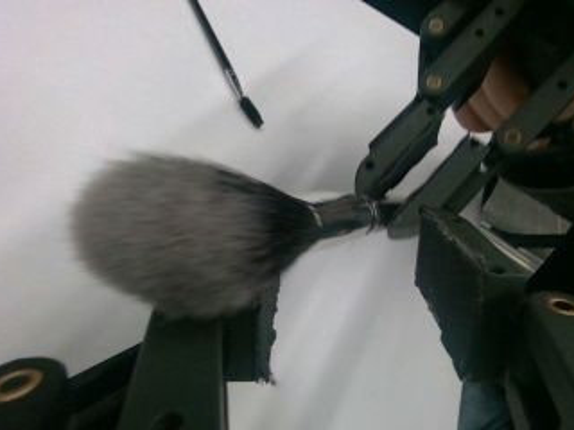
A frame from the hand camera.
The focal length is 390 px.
1. When you look at this photo, can you tell me which of the two, the spot at pixel [174, 364] or the spot at pixel [298, 321], is positioned farther away from the camera that took it?
The spot at pixel [298, 321].
2. How much is the distance from the spot at pixel [567, 138] to the brush at [196, 235]?
About 11.8 centimetres.
3. how far away is the brush at [196, 235] from the camera in this shot
About 7.3 centimetres.
4. Of the spot at pixel [567, 138] and the spot at pixel [311, 361], which one is farther from the camera?
The spot at pixel [311, 361].
